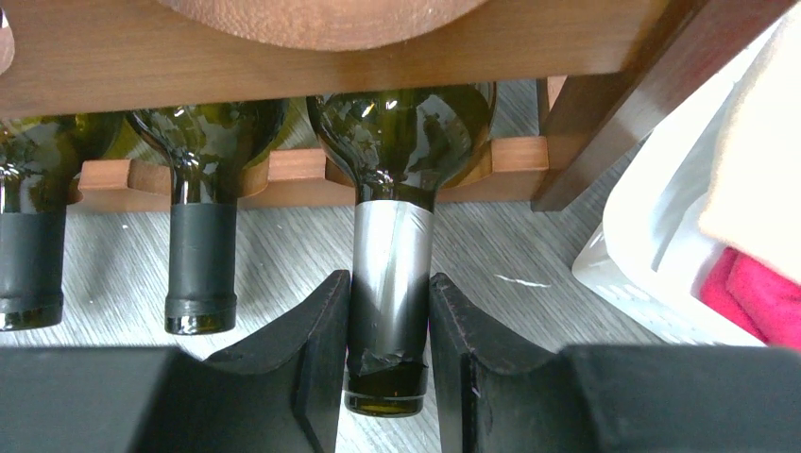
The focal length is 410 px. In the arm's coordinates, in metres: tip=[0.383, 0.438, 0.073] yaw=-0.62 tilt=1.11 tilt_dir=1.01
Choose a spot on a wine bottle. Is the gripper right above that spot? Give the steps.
Wine bottle: pixel (210, 136)
Spot straight below the gripper: (387, 280)
Gap right in the picture ~ -0.078 m
Gap up in the picture ~ 0.064 m
Picture right, in the arm's axes = (cos(yaw), sin(yaw)) = (cos(-0.62), sin(-0.62)) = (0.814, -0.581)
Picture up, in the arm's axes = (-sin(yaw), cos(yaw)) = (0.581, 0.814)
Move = gap right * picture right + gap up * picture up = -0.078 * (0.814, -0.581) + 0.064 * (0.581, 0.814) = (-0.026, 0.097) m
Goal = tip + move = (0.383, 0.438) + (-0.026, 0.097) = (0.357, 0.535) m
Length of the move = sqrt((-0.026)**2 + 0.097**2) = 0.100 m
Lined up (within 0.02 m)? 0.100 >= 0.02, so no
